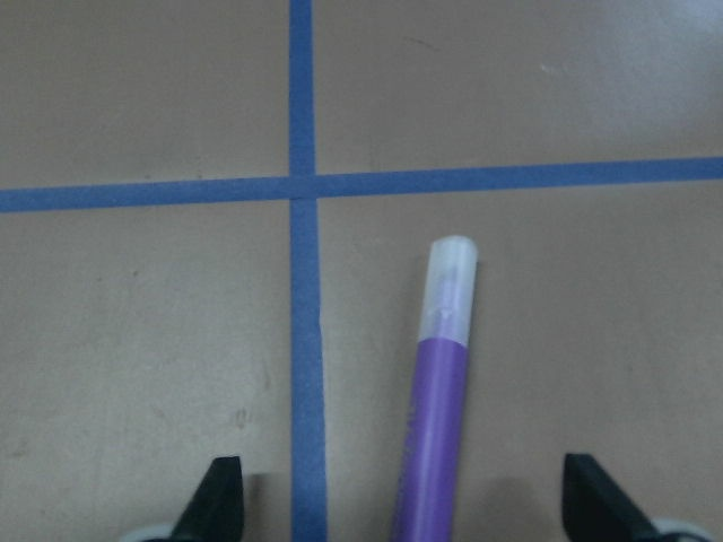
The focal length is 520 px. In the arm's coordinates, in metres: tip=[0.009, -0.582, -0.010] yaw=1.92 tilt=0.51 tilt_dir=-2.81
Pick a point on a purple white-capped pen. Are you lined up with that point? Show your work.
Purple white-capped pen: at (441, 395)
Where the gripper would land: (404, 460)
Gap right in the image ~ 0.011 m
Gap up in the image ~ 0.017 m
Image right, in the arm's axes = (cos(yaw), sin(yaw)) = (cos(1.92), sin(1.92)) = (-0.342, 0.940)
Image up, in the arm's axes = (-sin(yaw), cos(yaw)) = (-0.940, -0.342)
Move = gap right * image right + gap up * image up = 0.011 * (-0.342, 0.940) + 0.017 * (-0.940, -0.342) = (-0.020, 0.005) m
Target = tip + move = (0.009, -0.582) + (-0.020, 0.005) = (-0.011, -0.577) m
Distance to move = sqrt((-0.020)**2 + 0.005**2) = 0.021 m
Lined up (within 0.02 m)? 0.021 >= 0.02, so no
